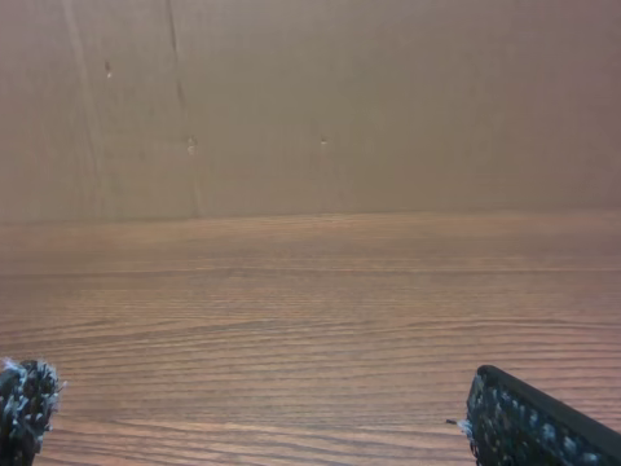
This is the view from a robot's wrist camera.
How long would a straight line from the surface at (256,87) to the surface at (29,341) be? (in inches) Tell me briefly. Measured in 3D, the distance from the surface at (256,87) to the surface at (29,341) is 16 inches.
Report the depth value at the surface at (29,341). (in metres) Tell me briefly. The camera is separated from the surface at (29,341) by 0.38 metres.
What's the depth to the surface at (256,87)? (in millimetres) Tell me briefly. The estimated depth of the surface at (256,87) from the camera is 562 millimetres.
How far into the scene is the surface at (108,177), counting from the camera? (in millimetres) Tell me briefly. The surface at (108,177) sits 613 millimetres from the camera.
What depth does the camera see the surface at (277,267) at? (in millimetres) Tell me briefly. From where the picture was taken, the surface at (277,267) is about 500 millimetres away.
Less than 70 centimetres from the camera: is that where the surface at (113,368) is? Yes
